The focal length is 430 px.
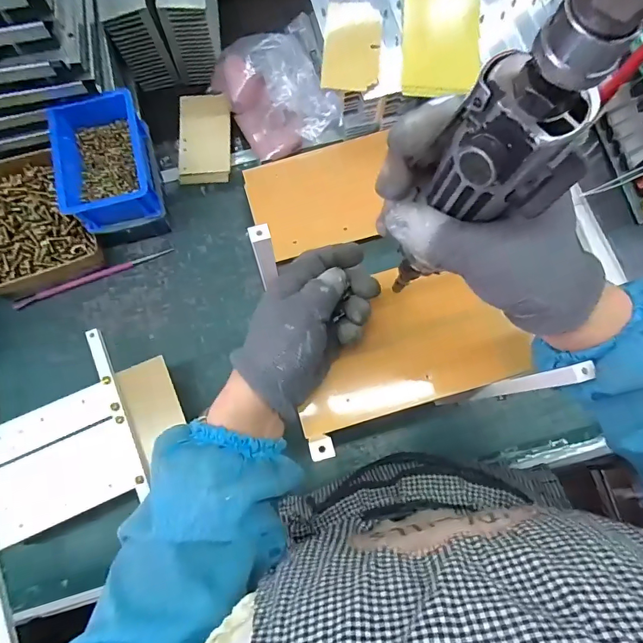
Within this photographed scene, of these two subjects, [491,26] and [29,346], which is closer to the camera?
[29,346]

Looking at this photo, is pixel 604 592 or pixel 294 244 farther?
pixel 294 244

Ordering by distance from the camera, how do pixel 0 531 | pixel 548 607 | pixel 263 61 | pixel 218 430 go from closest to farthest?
pixel 548 607 < pixel 218 430 < pixel 0 531 < pixel 263 61

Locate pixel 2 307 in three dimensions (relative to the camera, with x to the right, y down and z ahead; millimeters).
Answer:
(-403, -17, 543)

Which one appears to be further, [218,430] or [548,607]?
[218,430]

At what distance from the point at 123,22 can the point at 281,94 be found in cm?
21.9

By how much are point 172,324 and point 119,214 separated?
14.7 centimetres

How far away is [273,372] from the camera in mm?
279

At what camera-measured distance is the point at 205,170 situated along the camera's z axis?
0.591 m

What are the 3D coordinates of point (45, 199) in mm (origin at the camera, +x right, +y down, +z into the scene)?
(-354, -157, 552)

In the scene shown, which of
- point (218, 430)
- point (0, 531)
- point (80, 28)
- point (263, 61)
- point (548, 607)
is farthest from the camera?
point (263, 61)

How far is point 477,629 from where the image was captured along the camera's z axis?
18.4 cm

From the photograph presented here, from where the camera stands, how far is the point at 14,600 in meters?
0.468

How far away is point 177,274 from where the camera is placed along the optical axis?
1.866 ft

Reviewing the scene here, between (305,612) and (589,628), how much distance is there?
0.123 m

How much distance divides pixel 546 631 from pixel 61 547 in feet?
1.745

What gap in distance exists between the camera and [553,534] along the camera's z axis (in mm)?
229

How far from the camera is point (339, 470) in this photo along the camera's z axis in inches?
19.47

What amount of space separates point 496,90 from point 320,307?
174mm

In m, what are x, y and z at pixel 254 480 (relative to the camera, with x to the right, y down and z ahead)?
(-0.041, 0.098, 0.264)

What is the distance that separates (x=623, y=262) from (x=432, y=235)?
1.670 ft

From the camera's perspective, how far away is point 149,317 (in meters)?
0.551

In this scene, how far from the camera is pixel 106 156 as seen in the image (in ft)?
1.779
